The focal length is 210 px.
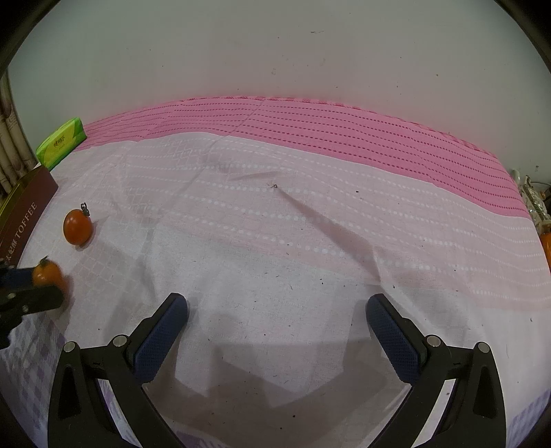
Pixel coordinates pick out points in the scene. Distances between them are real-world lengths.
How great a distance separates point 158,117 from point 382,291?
391mm

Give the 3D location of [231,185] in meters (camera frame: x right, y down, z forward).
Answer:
(-0.035, -0.037, 0.161)

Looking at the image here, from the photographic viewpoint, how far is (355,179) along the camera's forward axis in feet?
0.576

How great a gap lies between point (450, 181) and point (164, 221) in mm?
297

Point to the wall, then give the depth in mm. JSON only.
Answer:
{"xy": [276, 52], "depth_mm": 234}

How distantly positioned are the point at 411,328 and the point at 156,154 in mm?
269

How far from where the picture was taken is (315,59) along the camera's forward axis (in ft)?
0.763

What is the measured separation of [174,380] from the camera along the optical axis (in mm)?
83

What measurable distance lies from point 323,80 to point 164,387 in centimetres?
38.4

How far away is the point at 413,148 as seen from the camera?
214 mm

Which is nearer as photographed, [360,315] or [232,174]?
[360,315]

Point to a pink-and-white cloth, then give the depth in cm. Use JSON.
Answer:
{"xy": [310, 207], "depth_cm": 14.2}

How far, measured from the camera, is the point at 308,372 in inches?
3.49

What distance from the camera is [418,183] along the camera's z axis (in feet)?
0.581

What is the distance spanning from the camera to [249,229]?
137 mm

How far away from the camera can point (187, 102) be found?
0.997 ft

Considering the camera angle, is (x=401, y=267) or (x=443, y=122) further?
(x=443, y=122)

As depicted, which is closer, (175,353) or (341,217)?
(175,353)

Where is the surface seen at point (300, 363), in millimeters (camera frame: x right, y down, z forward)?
(12, 65, 91)
